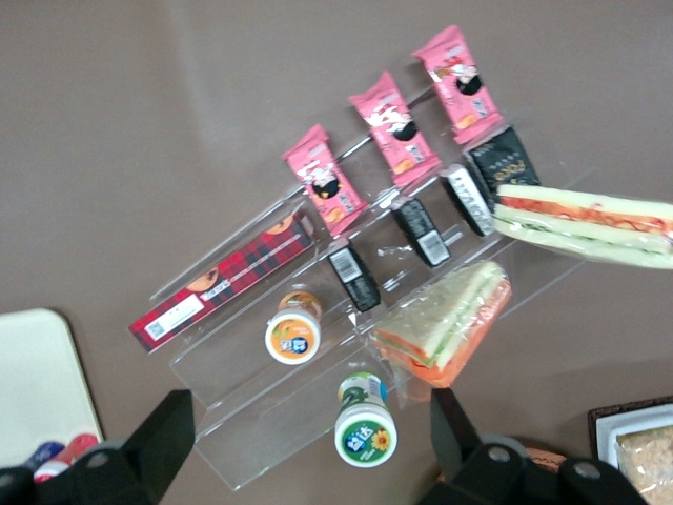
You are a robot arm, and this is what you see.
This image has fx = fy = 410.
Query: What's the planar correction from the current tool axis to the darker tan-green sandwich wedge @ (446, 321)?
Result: right: 9.7 cm / down: 2.7 cm
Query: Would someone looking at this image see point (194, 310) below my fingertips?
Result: no
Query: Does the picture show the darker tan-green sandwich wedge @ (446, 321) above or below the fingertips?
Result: above
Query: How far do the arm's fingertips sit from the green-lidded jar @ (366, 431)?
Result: 23.3 cm
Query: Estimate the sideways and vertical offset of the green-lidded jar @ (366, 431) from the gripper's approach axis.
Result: right: 3.1 cm / down: 13.2 cm
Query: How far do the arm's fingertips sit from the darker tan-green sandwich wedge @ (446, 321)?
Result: 20.7 cm
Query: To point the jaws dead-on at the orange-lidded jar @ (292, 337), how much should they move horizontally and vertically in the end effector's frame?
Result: left: 4.0 cm / down: 6.3 cm
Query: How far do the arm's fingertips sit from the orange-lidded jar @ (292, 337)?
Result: 25.6 cm
